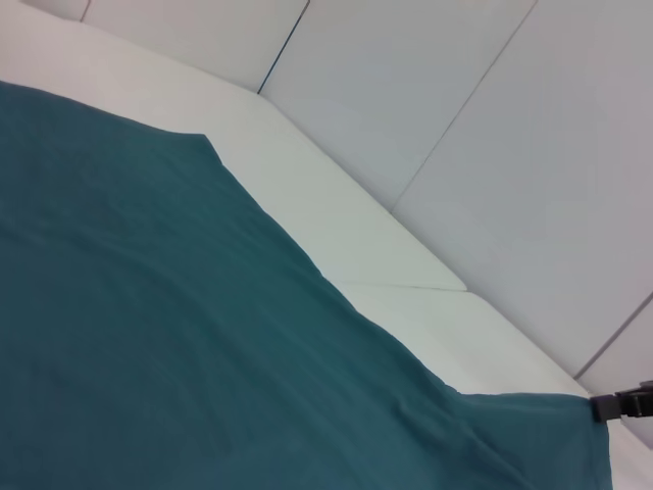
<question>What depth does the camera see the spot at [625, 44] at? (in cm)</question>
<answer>80.8</answer>
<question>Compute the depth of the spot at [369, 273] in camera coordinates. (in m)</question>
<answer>0.725</answer>
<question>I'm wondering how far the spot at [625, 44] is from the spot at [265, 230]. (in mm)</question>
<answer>538</answer>
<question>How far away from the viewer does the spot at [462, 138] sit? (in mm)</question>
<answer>943</answer>
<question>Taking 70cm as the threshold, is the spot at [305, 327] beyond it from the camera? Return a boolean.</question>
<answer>false</answer>
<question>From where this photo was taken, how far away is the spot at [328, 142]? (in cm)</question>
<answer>110.4</answer>
